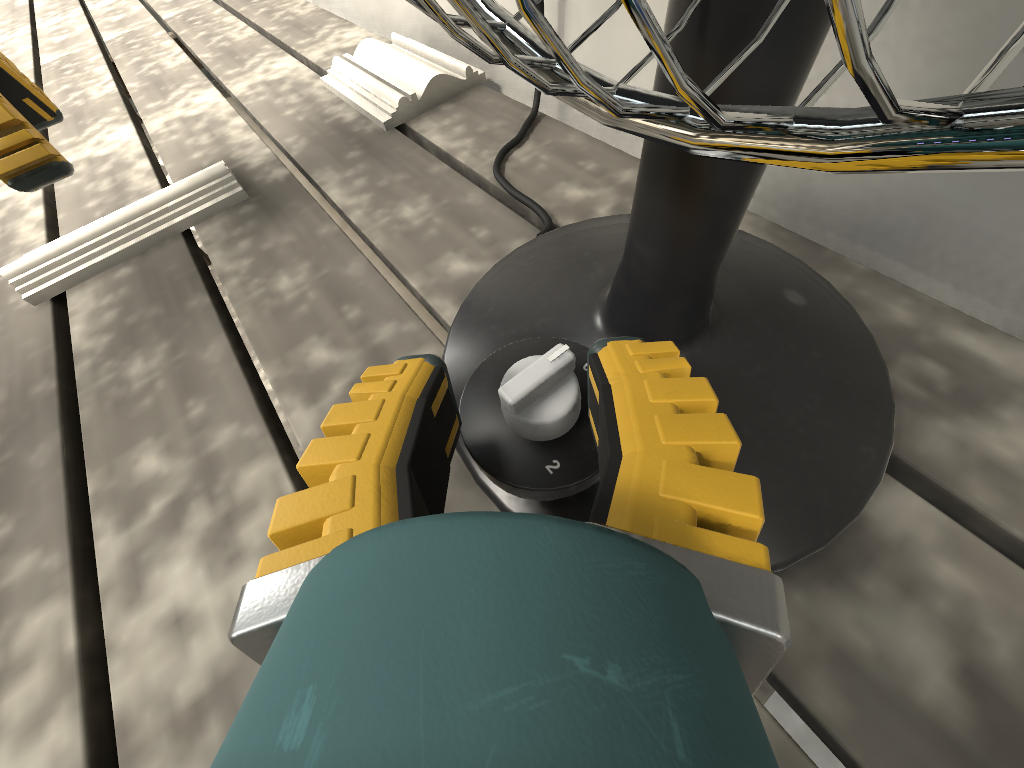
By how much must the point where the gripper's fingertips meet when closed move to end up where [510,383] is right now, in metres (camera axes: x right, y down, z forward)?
(-0.003, -0.007, 0.010)

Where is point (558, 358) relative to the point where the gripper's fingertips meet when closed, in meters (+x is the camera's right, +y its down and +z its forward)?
(0.014, -0.016, 0.012)

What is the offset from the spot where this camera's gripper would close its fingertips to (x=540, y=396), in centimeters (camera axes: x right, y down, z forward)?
(0.8, -0.2, 1.6)

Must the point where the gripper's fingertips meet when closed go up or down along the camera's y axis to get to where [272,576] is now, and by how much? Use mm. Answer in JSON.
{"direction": "down", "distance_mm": 24}

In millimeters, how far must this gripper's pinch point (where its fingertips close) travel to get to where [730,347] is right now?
98

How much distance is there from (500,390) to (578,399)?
1.20 inches

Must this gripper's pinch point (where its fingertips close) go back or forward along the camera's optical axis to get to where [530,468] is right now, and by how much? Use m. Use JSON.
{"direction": "forward", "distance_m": 0.021}

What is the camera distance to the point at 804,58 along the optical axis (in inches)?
2.94

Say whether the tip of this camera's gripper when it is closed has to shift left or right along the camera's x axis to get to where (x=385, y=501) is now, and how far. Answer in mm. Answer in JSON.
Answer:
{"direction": "left", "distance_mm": 27}

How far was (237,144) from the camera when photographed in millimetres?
386

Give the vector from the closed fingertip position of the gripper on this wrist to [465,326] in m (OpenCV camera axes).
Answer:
(-0.028, -0.038, 0.084)

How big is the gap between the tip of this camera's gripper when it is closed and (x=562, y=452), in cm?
3.4

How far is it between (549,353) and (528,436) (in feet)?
0.109

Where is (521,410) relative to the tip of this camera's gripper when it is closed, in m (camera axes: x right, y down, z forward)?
(0.001, 0.003, 0.014)

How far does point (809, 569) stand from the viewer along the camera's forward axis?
0.469 feet

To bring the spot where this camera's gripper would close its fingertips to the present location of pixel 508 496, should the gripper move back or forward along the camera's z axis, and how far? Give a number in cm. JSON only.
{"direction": "forward", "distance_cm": 3.7}

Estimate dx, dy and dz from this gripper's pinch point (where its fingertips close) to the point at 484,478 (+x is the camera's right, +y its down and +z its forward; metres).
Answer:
(-0.014, 0.034, 0.043)

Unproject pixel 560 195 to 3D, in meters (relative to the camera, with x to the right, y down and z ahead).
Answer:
(0.036, -0.141, 0.276)

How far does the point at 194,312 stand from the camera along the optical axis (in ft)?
0.864

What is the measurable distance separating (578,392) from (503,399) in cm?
2.9
